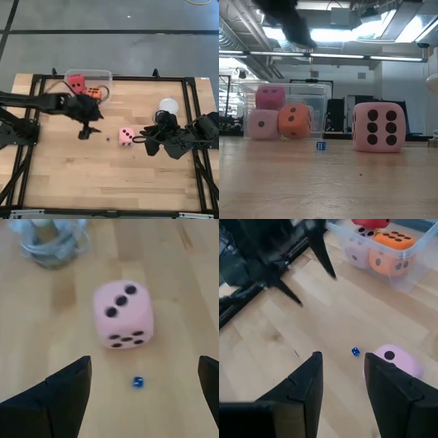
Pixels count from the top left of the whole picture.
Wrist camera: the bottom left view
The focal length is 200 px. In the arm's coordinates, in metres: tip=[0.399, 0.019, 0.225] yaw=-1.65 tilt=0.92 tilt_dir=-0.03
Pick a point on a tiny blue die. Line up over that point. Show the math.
Tiny blue die: pixel (137, 383)
Where the gripper would land: (141, 419)
Error right in the image ~ -0.004 m
Error up in the image ~ 0.051 m
Image right, in the arm's axes = (cos(yaw), sin(yaw)) = (cos(-1.65), sin(-1.65)) = (-0.079, -0.997)
Image up, in the arm's axes = (-sin(yaw), cos(yaw)) = (0.997, -0.079)
Move = error right * image right + error up * image up = -0.004 * (-0.079, -0.997) + 0.051 * (0.997, -0.079) = (0.051, 0.000) m
Target = tip + move = (0.399, 0.019) + (0.051, 0.000) = (0.450, 0.019) m
Distance to move = sqrt(0.051**2 + 0.000**2) = 0.051 m
Lined up before moving (within 0.02 m)? 0.051 >= 0.02, so no
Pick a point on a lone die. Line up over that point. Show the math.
Lone die: pixel (123, 315)
Where the gripper would land: (141, 419)
Error right in the image ~ -0.020 m
Error up in the image ~ 0.118 m
Image right, in the arm's axes = (cos(yaw), sin(yaw)) = (cos(-1.65), sin(-1.65)) = (-0.079, -0.997)
Image up, in the arm's axes = (-sin(yaw), cos(yaw)) = (0.997, -0.079)
Move = error right * image right + error up * image up = -0.020 * (-0.079, -0.997) + 0.118 * (0.997, -0.079) = (0.119, 0.011) m
Target = tip + move = (0.399, 0.019) + (0.119, 0.011) = (0.518, 0.030) m
Distance to move = sqrt(0.119**2 + 0.011**2) = 0.120 m
Lined up before moving (within 0.02 m)? 0.120 >= 0.02, so no
